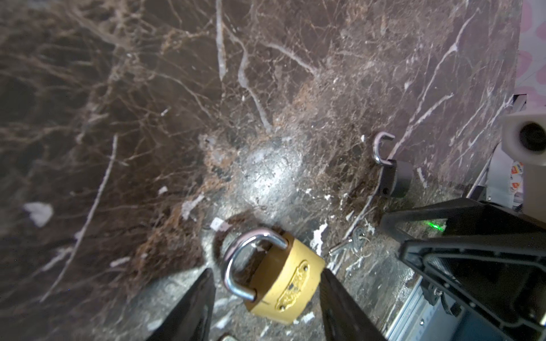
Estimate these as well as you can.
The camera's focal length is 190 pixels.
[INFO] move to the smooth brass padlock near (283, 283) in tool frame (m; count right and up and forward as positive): (0.01, -0.02, 0.01)
